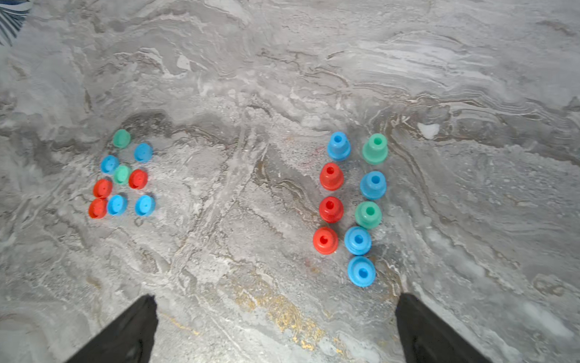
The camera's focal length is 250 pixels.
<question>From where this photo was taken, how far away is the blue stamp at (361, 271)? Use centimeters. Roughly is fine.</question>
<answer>23</answer>
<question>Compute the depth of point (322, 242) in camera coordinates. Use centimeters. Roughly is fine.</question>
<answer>25</answer>
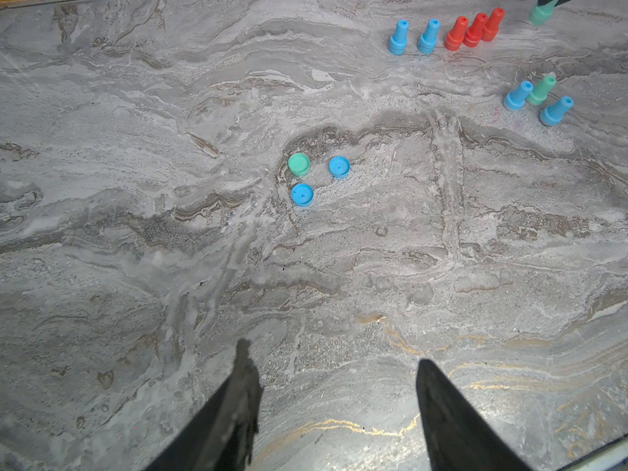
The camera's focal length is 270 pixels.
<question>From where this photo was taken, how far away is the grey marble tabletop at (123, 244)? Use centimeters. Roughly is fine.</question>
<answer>32</answer>
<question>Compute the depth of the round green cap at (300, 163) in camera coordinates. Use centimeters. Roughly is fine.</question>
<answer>34</answer>
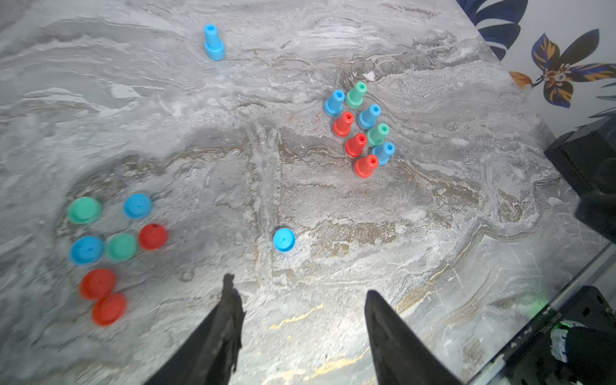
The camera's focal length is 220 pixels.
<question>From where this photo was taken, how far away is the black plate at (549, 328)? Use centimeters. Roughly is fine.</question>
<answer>29</answer>
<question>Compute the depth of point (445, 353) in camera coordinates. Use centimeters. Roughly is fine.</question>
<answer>26</answer>
